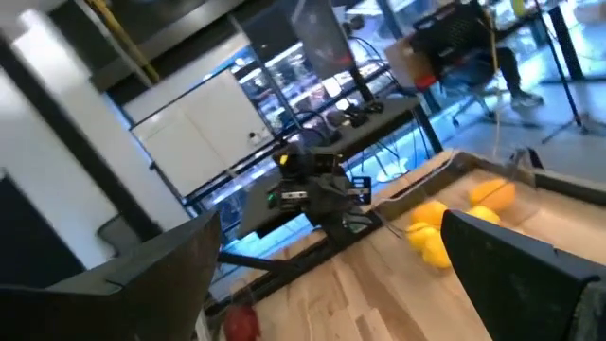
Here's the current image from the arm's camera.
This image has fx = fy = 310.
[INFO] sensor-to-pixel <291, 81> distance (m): 3.3
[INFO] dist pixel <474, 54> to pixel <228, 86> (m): 2.2
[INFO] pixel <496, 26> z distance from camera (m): 2.2
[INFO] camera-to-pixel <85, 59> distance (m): 3.2
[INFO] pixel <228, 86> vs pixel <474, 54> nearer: pixel <474, 54>
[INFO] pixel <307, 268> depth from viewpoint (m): 0.7
